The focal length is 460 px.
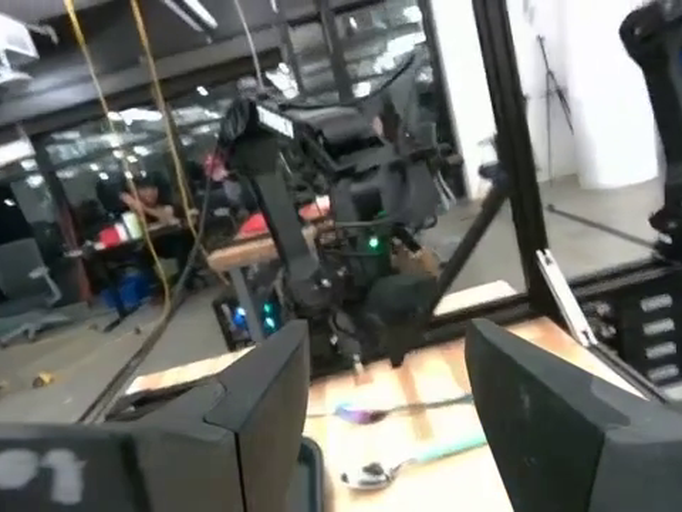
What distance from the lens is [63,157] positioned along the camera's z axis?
3965mm

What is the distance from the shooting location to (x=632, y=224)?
324.1 centimetres

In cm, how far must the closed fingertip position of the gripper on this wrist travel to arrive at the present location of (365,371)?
61.8

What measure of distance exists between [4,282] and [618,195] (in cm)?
535.6

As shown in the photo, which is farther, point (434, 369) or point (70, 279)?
point (70, 279)

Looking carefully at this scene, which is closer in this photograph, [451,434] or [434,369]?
[451,434]

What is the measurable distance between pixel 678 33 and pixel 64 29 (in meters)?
4.360

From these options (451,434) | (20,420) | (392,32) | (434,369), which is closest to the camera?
(451,434)

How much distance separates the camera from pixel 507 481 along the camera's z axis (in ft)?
0.276

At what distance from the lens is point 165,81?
151.84 inches

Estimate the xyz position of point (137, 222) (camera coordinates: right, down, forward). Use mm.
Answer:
(-1713, -281, 3894)

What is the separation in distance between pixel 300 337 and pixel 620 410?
5.7cm

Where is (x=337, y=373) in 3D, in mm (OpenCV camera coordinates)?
(-5, 185, 724)

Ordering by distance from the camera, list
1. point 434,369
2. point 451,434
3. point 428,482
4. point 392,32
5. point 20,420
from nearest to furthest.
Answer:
1. point 428,482
2. point 451,434
3. point 434,369
4. point 20,420
5. point 392,32

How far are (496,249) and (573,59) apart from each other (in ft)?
7.112

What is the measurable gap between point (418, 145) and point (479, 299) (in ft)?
1.493

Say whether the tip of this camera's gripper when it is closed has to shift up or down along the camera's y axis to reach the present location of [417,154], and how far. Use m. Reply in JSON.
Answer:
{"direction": "up", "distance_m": 0.116}

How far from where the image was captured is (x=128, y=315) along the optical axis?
4.228m

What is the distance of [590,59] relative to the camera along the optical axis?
3920 mm

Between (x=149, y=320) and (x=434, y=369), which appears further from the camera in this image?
(x=149, y=320)

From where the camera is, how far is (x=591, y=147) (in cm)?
413.9

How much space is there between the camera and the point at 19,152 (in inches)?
154.61

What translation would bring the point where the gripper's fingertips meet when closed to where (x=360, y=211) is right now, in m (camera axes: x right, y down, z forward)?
(0.008, -0.066, 0.363)

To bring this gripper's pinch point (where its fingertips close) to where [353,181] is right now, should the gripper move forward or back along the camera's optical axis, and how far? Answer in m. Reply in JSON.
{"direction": "forward", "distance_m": 0.362}

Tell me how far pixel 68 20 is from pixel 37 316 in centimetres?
250.9

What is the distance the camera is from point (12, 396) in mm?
3155

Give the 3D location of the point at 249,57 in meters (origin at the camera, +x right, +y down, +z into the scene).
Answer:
(-0.764, -1.658, 3.864)
